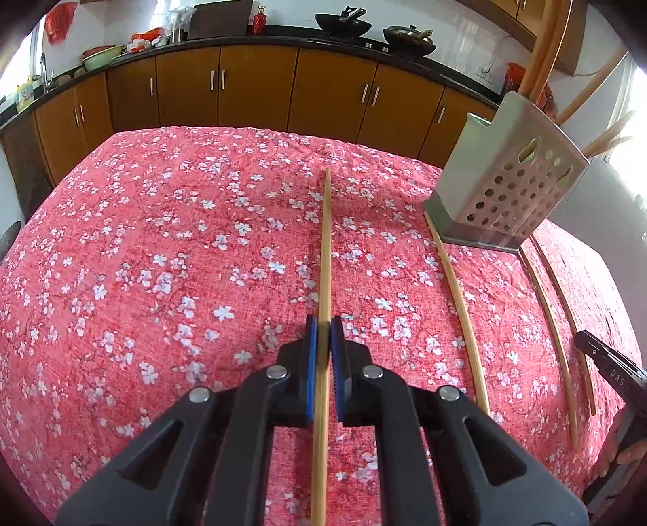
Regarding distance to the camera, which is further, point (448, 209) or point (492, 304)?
point (448, 209)

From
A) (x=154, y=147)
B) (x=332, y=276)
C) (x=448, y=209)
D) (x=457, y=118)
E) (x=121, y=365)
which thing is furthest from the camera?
(x=457, y=118)

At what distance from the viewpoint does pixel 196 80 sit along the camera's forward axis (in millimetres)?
872

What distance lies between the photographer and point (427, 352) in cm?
13.3

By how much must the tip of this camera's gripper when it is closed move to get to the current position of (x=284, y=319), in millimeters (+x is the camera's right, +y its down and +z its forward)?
(-20, -5, 1)

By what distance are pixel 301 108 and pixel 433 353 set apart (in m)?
1.266

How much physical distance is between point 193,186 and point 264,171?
0.067 m

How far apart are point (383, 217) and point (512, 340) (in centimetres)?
15.1

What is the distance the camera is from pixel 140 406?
0.270ft

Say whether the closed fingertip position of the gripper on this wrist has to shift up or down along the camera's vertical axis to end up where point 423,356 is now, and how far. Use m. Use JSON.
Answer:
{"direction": "down", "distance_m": 0.020}

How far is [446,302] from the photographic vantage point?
16.0 centimetres

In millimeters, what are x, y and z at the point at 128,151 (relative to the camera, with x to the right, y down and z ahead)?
(-237, -137, 211)

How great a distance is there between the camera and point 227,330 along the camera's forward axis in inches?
4.72

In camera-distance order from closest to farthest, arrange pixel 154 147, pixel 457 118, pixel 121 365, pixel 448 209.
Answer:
pixel 121 365 → pixel 448 209 → pixel 154 147 → pixel 457 118

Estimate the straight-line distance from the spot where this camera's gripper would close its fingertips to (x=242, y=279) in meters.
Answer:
0.055

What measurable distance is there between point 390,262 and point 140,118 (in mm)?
1594

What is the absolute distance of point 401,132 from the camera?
117.3cm

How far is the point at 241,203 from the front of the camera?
18.3 cm

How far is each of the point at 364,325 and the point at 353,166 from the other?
0.588ft

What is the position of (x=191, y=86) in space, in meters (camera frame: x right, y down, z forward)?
(-0.671, -0.907, 0.892)

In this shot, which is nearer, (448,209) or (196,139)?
(448,209)

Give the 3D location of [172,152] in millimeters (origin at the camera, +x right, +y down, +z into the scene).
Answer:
(-166, -123, 218)

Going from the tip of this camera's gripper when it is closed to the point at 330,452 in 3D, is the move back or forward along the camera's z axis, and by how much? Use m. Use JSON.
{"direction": "back", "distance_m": 0.040}

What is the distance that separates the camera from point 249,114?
1.073 m

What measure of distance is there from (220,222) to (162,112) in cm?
140.0

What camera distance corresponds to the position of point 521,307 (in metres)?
0.171

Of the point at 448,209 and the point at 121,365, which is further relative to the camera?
the point at 448,209
